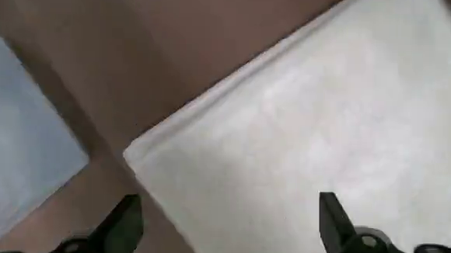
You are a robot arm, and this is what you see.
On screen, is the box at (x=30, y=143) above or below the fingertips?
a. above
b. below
a. above
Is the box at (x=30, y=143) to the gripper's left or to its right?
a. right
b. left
b. left
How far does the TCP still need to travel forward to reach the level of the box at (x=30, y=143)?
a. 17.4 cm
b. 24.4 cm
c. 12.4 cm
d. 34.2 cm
b. 24.4 cm
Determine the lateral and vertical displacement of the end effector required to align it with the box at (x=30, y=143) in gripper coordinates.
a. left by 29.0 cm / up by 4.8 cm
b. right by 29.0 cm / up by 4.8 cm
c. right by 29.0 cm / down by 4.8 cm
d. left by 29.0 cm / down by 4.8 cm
d. left by 29.0 cm / down by 4.8 cm
